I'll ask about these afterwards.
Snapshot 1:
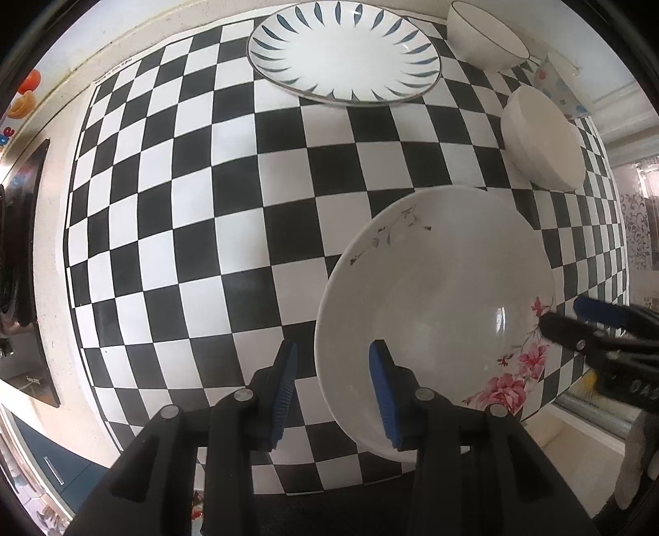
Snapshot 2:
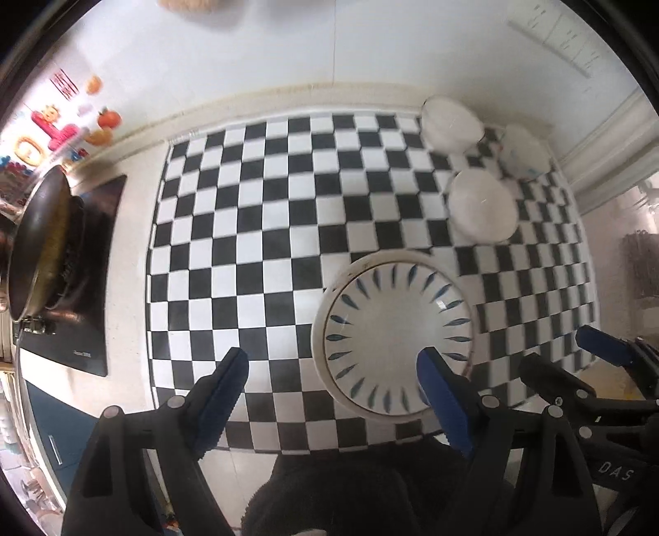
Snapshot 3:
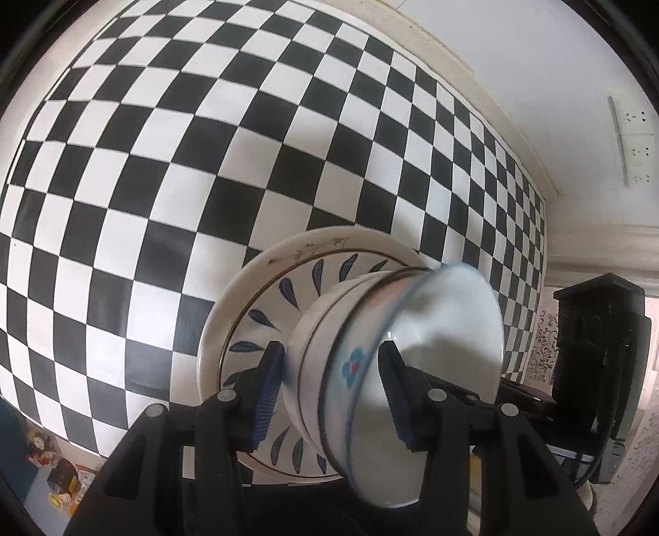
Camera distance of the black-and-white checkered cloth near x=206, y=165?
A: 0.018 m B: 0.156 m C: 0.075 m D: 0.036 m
B: 0.156 m
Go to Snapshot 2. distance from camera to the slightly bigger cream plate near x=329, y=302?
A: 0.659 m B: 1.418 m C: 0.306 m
C: 0.306 m
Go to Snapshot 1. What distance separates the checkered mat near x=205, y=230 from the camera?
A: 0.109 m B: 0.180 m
B: 0.180 m
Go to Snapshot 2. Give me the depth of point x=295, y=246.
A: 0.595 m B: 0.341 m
B: 0.341 m
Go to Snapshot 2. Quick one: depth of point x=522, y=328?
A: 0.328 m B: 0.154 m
A: 0.328 m
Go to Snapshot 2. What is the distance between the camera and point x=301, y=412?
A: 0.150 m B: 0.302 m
B: 0.302 m
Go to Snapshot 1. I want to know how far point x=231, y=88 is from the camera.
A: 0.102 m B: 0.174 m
B: 0.174 m
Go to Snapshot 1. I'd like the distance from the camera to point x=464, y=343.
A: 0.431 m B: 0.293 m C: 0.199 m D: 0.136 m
C: 0.199 m
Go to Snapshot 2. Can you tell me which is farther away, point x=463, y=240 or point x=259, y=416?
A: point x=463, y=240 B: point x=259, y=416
A: point x=463, y=240
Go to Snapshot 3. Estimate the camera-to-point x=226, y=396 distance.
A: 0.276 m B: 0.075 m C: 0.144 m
B: 0.075 m
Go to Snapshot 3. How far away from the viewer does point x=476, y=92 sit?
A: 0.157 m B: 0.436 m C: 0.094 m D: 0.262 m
D: 0.262 m
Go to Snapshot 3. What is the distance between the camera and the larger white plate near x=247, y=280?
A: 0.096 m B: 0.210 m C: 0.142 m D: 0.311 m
C: 0.142 m
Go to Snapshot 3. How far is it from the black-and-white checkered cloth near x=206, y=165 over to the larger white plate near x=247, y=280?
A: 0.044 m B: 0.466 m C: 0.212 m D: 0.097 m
D: 0.097 m
